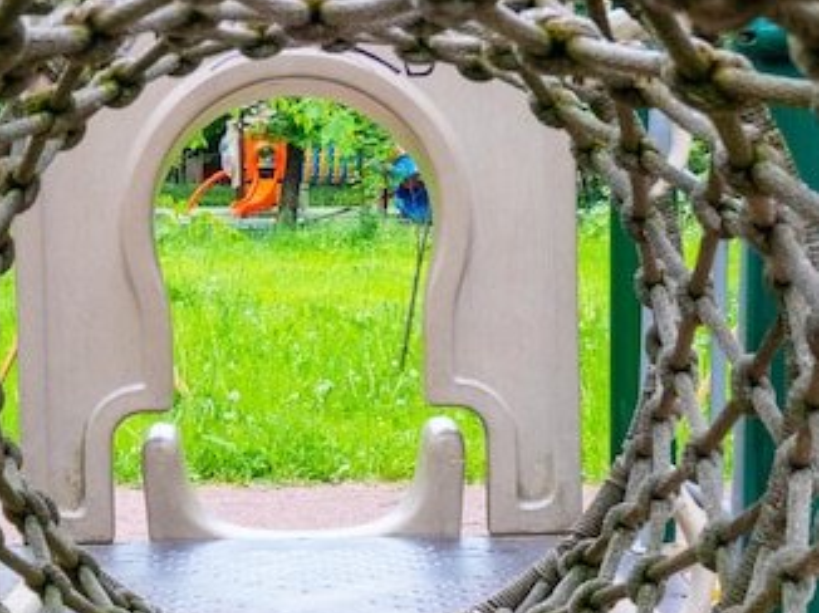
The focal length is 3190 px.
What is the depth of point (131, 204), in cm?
500.9
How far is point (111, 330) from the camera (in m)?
5.013
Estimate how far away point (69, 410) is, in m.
5.003
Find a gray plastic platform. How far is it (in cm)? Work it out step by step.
Location: (320, 581)
Edge pixels: (119, 581), (551, 541)
Size in pixels = √((551 − 119)² + (581 − 541)²) = 434 px
Physical size ≈ 66.0 cm
Distance = focal length × physical size ÷ size in pixels = 3190 × 66.0 ÷ 434 = 485.1 cm
